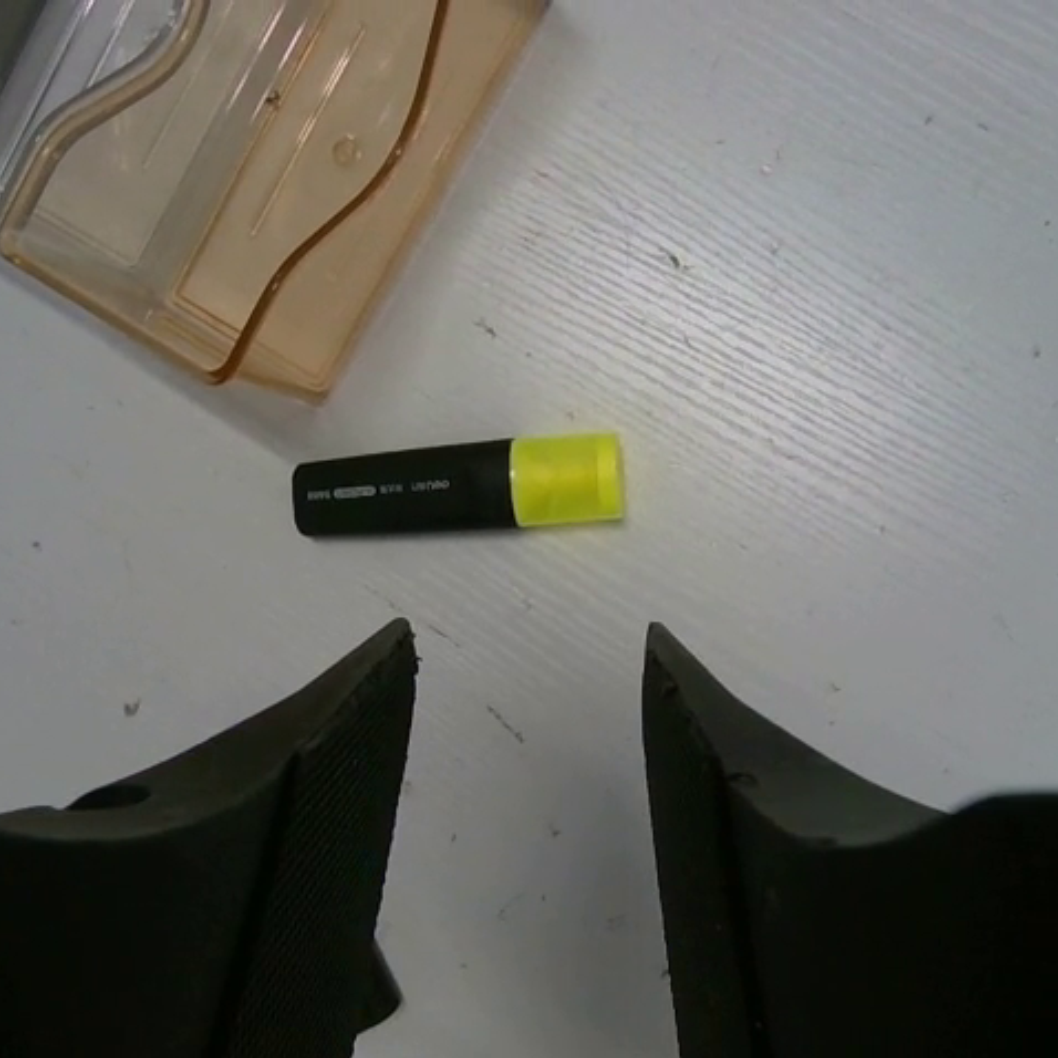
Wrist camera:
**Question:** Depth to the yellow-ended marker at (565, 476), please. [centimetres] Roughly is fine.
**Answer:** 26 centimetres

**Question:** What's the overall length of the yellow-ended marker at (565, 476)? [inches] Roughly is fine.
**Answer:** 4 inches

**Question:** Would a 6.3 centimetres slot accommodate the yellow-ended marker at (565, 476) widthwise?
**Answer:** Yep

